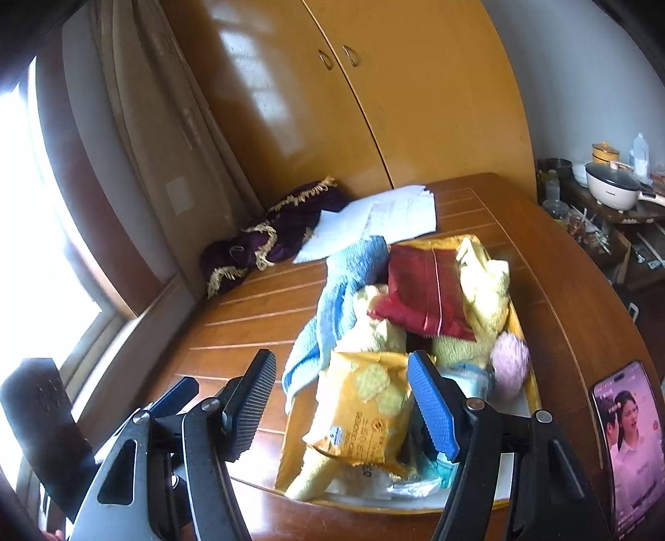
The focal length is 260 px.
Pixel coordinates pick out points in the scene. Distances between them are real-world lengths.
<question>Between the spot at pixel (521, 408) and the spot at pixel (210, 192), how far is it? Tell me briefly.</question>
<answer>Around 0.717 meters.</answer>
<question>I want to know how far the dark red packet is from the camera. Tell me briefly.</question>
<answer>0.204 meters, roughly.</answer>
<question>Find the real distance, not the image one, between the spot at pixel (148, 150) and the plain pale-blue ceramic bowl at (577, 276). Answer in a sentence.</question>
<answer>I can't find the plain pale-blue ceramic bowl in this picture.</answer>
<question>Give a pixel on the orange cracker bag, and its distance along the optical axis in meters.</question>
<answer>(366, 412), 0.131 meters</answer>
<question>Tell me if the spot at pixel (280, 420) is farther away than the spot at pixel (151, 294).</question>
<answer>No.</answer>
